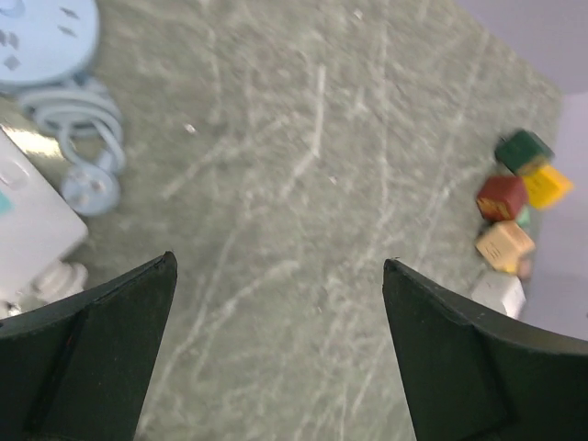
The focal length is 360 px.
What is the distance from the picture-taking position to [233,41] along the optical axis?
0.340 m

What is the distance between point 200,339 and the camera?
1.171 ft

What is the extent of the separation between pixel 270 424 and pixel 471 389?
40.4 cm

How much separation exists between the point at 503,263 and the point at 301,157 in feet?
1.348

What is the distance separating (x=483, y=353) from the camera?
0.071m

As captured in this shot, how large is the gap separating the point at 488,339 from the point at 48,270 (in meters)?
0.275

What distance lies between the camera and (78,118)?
0.244 meters

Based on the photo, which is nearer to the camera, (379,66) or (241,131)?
(241,131)

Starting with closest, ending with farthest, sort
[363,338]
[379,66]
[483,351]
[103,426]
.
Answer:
[483,351], [103,426], [379,66], [363,338]

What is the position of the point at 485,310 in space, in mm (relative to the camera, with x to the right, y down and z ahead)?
(49, 22, 91)

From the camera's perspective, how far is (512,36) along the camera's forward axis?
1.895 feet

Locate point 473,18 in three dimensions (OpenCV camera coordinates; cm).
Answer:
(27.9, -31.4, 54.7)

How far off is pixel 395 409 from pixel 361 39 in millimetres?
529

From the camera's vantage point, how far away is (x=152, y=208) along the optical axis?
1.037ft

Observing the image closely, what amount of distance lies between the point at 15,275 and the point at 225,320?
190mm

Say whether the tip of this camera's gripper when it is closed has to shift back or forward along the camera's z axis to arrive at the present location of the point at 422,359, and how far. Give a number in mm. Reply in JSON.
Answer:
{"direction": "back", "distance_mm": 46}

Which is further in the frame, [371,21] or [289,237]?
[371,21]

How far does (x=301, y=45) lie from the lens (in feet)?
1.255

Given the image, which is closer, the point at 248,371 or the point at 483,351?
the point at 483,351

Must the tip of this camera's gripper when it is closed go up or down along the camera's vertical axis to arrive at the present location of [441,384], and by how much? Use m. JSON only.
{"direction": "down", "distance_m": 0.023}

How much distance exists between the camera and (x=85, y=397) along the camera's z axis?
86 mm

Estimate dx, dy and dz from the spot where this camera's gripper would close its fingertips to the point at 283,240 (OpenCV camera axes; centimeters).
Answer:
(-0.4, 0.2, 24.9)

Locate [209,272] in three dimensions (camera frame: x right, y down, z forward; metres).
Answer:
(-0.081, 0.049, 0.354)

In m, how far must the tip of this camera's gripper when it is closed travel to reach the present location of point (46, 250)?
0.190

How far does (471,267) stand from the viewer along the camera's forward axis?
630mm

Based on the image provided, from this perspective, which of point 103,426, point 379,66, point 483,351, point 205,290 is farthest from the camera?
point 379,66
